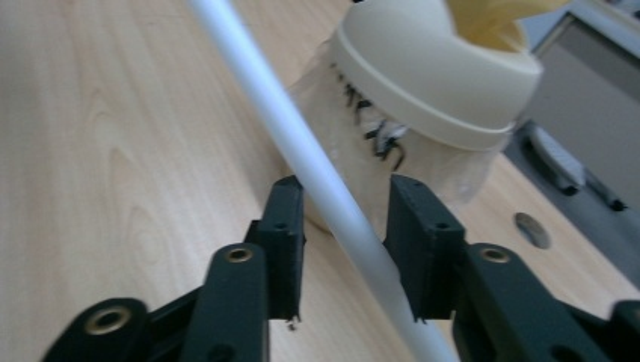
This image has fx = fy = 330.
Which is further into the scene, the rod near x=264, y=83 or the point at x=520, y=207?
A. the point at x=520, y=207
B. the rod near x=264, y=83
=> A
